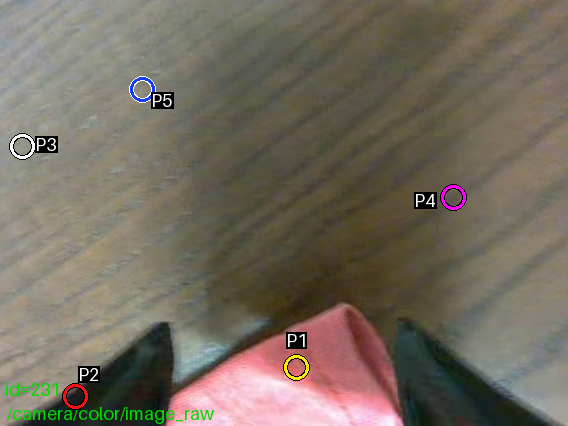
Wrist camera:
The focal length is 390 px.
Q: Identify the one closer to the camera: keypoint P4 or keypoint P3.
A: keypoint P4
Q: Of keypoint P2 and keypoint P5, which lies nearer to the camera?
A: keypoint P2
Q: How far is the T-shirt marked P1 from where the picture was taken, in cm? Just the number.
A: 10.4
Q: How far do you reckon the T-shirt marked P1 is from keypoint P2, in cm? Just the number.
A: 5.9
